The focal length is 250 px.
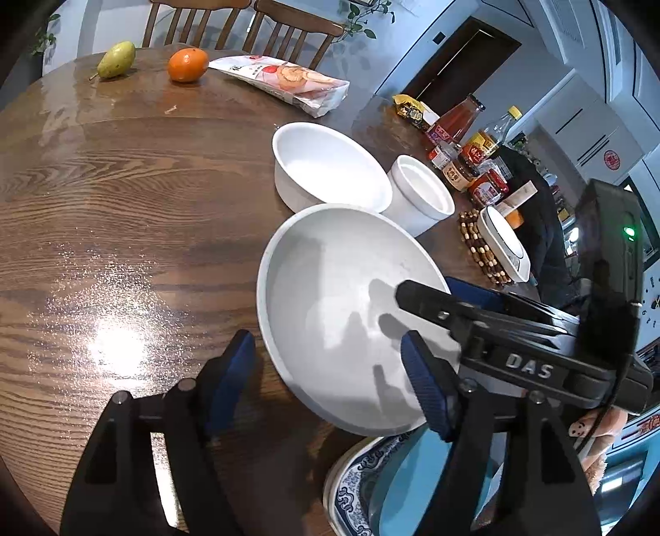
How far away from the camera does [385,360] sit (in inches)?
6.58

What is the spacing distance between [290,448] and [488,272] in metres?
0.375

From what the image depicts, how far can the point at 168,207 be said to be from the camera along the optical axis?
155mm

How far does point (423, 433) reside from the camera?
0.428 feet

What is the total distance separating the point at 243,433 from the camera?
0.375ft

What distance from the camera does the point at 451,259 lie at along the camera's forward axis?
0.315 metres

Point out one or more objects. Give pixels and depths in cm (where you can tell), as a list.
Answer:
- worktop (123, 215): 13.2 cm
- blue-patterned plate (371, 486)
- medium white bowl (330, 173): 23.4 cm
- big white bowl (351, 313): 18.0 cm

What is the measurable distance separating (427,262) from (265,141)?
0.677ft

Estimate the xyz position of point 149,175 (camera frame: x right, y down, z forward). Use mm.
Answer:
(-149, -76, 156)

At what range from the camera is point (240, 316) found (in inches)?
5.86

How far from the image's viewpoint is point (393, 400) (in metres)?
0.136

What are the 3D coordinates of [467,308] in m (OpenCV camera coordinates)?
(0.065, 0.019, 0.108)

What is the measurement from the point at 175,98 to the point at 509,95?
9.662 feet

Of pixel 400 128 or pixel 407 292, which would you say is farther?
pixel 400 128

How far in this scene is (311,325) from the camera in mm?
161

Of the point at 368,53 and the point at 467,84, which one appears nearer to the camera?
the point at 368,53

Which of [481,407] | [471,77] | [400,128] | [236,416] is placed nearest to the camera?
[481,407]

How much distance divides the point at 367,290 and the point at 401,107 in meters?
0.589
